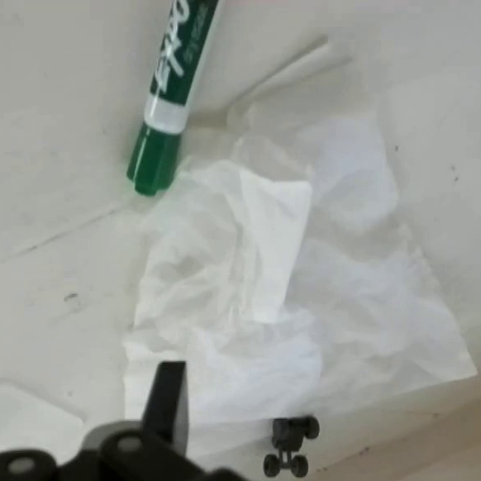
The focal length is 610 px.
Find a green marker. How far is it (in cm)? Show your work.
Position in the image: (173, 92)
Opposite edges: (148, 89), (189, 100)
Size in the image = √((189 - 148)² + (100 - 89)²) = 42 px
Physical size ≈ 1.6 cm
Distance from the camera = focal length × physical size / size in the image = 610 × 1.6 / 42 = 23.2 cm
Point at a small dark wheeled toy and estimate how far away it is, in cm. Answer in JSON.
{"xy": [291, 446], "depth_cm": 35.4}
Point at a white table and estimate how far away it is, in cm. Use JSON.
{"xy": [21, 107], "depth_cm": 23.1}
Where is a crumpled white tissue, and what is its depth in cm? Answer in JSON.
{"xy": [277, 273], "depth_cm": 29.3}
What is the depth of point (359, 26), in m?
0.247
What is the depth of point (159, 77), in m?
0.225
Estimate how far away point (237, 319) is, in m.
0.303
